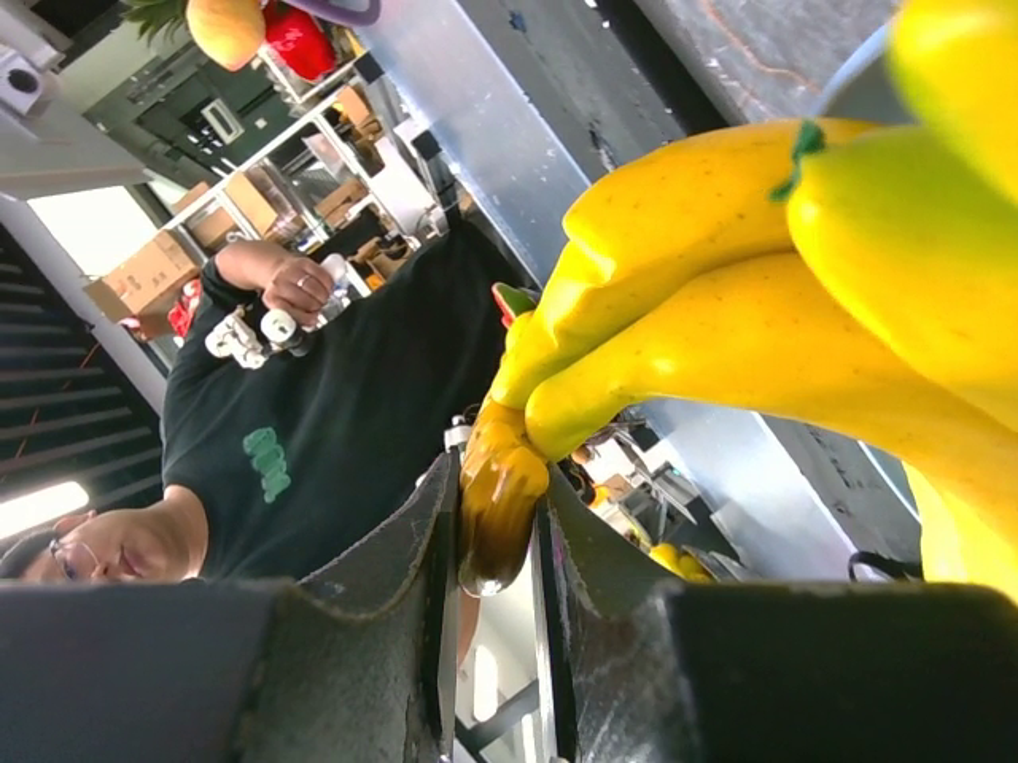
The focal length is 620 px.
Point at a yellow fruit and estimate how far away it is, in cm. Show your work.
Pixel: (228, 27)
Edge pixels: (193, 35), (264, 35)
Size in the image = 264 - 193 = 71 px
Real size ≈ 7.3 cm
Distance from the camera = focal length · real size / size in the image = 620 · 7.3 / 71 = 63.7 cm
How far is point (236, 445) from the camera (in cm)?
88.0
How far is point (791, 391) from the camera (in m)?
0.094
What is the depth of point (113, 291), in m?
3.279
